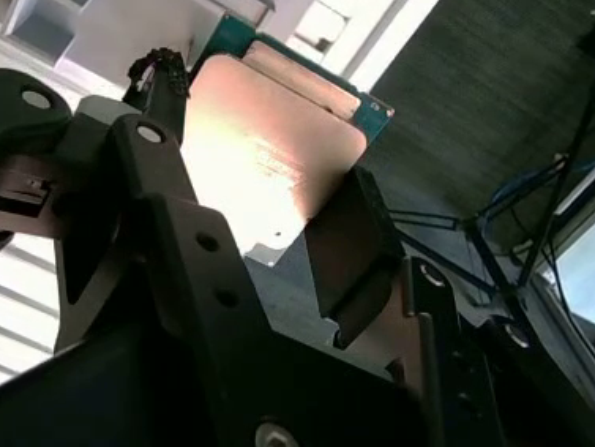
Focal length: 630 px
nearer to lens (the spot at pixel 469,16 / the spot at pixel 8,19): The spot at pixel 8,19.
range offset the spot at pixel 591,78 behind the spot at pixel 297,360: 48.1 inches.
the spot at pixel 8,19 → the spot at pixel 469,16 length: 42.2 inches.
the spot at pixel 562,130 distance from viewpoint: 54.1 inches.
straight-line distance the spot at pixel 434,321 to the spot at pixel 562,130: 54.7 inches.
